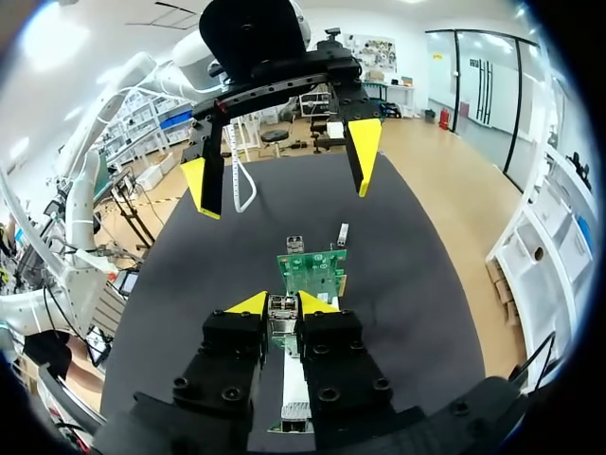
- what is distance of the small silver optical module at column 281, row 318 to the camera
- 4.2 inches
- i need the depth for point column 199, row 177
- 4.4 inches
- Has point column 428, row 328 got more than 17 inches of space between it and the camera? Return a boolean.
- false
